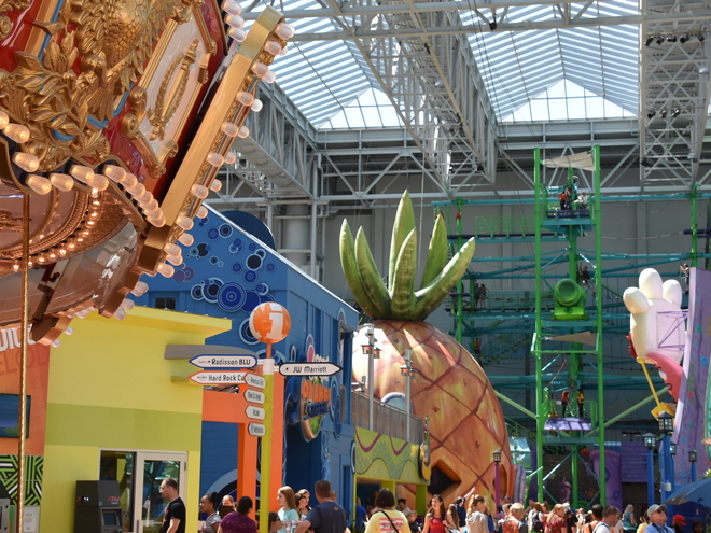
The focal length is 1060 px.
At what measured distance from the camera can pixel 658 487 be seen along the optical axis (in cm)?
3654

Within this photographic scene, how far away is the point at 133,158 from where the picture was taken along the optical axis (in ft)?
13.8

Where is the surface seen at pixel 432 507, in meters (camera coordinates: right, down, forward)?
(0.94, 2.96, 13.08)

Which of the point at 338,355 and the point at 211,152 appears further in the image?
the point at 338,355

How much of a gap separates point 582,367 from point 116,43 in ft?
118

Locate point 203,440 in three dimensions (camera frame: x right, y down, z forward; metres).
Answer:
(-2.70, 3.09, 18.78)

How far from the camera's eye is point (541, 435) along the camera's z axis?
32656mm

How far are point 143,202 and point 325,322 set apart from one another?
58.5ft

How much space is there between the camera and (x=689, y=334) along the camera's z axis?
67.7ft

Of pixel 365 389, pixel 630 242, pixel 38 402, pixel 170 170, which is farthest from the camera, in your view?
pixel 630 242

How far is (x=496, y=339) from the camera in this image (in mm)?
40510

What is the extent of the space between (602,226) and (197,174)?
36489 millimetres

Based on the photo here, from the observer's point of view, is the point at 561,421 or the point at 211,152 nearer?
the point at 211,152

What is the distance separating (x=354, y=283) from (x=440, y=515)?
55.1ft

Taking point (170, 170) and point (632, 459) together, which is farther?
point (632, 459)

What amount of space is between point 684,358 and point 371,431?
6858 mm

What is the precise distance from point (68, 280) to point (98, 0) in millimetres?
2969

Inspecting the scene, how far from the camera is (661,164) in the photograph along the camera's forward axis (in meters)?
38.2

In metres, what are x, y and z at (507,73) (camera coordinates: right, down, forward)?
(4.75, -6.01, 33.22)

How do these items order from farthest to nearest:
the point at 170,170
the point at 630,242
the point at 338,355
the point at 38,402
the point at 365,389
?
the point at 630,242 > the point at 365,389 > the point at 338,355 > the point at 38,402 > the point at 170,170

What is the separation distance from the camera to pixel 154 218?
15.1 ft

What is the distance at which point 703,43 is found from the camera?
2616cm

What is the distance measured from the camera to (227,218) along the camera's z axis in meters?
21.8
